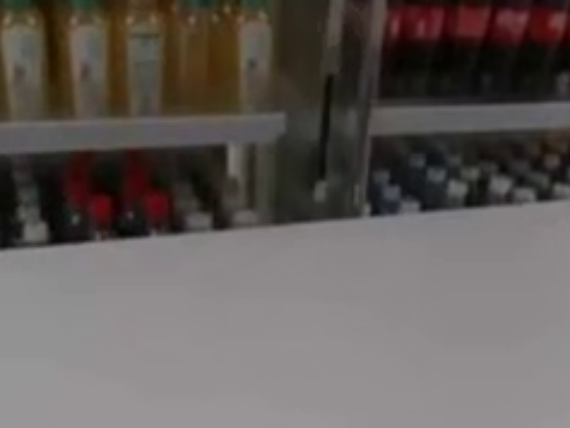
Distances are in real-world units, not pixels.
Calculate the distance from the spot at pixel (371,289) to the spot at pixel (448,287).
0.051 metres

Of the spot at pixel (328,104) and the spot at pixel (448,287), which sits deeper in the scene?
the spot at pixel (328,104)

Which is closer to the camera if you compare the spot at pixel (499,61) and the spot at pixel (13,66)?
the spot at pixel (13,66)

